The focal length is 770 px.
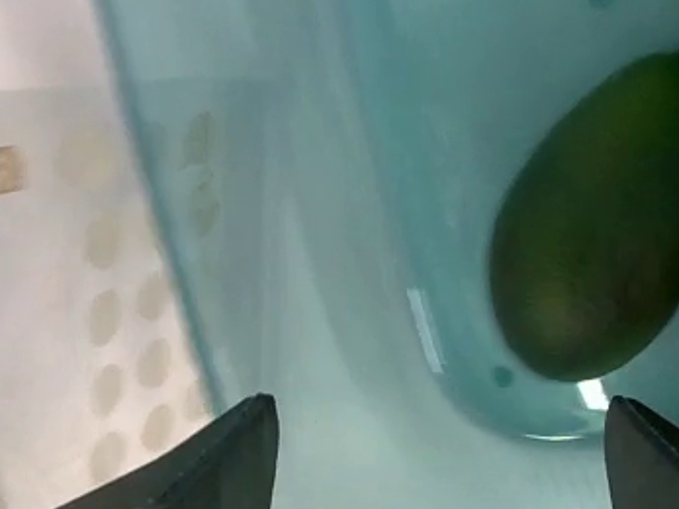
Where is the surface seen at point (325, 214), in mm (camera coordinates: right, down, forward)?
(-5, -15, 305)

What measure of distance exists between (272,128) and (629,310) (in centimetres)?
16.4

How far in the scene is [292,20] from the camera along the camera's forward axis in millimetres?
300

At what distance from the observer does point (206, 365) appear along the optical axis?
0.234 m

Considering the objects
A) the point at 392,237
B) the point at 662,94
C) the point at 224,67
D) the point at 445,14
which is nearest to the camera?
the point at 662,94

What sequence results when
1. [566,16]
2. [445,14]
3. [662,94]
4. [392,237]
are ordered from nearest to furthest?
[662,94], [566,16], [445,14], [392,237]

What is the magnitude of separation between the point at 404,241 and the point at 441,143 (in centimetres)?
3.9

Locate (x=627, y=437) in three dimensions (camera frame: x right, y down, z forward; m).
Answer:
(0.049, 0.031, 0.124)

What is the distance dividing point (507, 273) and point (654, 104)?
6.1 centimetres

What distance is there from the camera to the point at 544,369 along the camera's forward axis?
0.727 ft

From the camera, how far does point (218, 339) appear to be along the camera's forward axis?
23.5 cm

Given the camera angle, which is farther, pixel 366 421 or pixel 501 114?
pixel 366 421

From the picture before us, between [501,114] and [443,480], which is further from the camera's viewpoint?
[443,480]

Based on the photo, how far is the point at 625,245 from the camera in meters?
0.199

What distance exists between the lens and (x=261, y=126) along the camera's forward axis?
315 mm

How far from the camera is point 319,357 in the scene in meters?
0.316

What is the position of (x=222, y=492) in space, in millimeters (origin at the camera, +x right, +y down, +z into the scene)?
(-17, 35, 114)

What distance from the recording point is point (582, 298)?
205 mm

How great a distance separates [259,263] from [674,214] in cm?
17.8

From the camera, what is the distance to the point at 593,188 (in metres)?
0.198

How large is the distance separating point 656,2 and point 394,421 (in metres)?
0.177

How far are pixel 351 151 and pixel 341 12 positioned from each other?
0.050m

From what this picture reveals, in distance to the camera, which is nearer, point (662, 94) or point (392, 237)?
point (662, 94)
